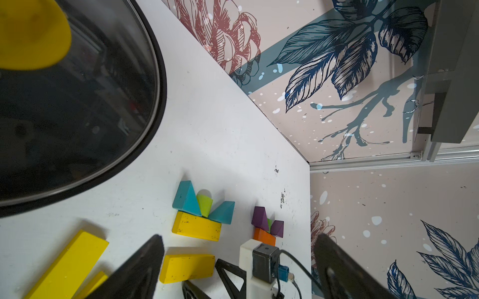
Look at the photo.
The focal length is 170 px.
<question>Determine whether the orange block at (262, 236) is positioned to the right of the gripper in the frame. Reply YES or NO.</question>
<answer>YES</answer>
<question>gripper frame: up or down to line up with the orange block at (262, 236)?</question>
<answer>down</answer>
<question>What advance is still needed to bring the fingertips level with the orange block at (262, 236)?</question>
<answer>0.216m</answer>
